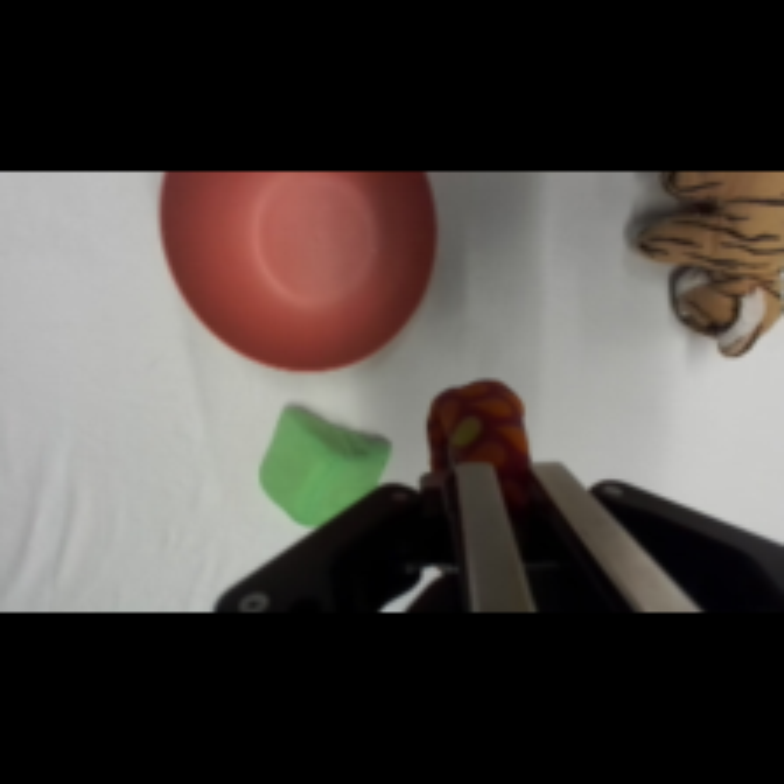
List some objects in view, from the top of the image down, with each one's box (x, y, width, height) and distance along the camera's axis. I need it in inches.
- red bowl: [161, 172, 277, 199]; 12.7 in
- tiger plush toy: [640, 172, 144, 185]; 10.2 in
- green block: [262, 410, 130, 118]; 12.7 in

